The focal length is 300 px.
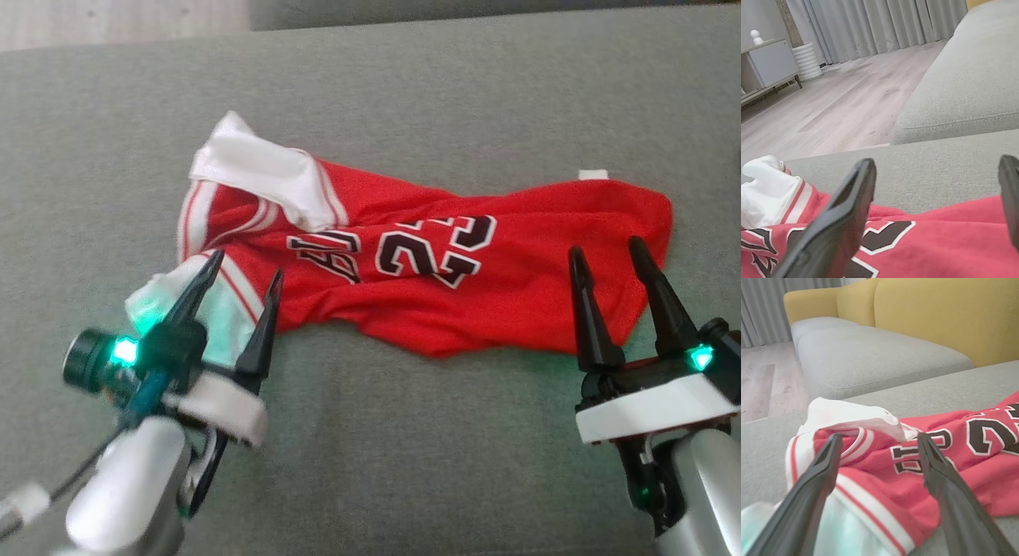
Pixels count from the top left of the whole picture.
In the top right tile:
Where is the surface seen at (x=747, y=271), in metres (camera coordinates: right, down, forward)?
(-0.108, 0.109, 0.269)

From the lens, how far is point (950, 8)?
329.6 cm

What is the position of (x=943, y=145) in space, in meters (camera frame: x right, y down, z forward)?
(0.084, 0.009, 0.394)

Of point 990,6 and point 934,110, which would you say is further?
point 990,6

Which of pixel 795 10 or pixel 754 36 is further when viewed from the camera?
pixel 795 10

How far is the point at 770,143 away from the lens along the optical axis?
1.875 metres

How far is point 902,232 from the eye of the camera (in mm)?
201

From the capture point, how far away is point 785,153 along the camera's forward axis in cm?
164.5

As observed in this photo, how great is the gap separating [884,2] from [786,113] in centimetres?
191.2

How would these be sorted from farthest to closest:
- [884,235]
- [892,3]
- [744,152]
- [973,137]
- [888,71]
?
[892,3]
[888,71]
[744,152]
[973,137]
[884,235]

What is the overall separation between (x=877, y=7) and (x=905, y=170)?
3562 mm

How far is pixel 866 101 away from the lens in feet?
6.740

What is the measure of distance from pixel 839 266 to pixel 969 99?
535 mm

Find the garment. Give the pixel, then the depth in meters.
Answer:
(969, 266), 0.170 meters

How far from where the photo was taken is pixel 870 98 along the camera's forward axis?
2.083 meters

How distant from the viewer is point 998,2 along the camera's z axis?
2084 mm

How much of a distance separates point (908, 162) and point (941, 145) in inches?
2.24

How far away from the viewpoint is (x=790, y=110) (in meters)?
2.435
